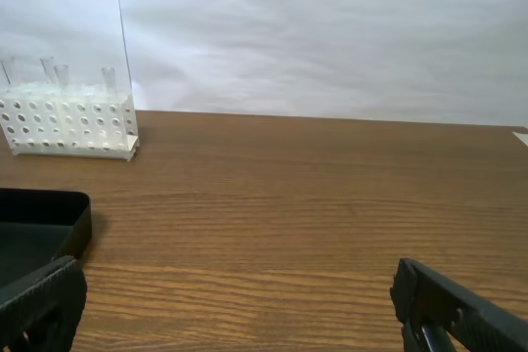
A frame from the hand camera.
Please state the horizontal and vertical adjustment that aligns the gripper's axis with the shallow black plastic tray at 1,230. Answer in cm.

Left by 25.8 cm / down by 13.6 cm.

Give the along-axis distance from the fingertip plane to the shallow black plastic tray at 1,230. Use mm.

196 mm.

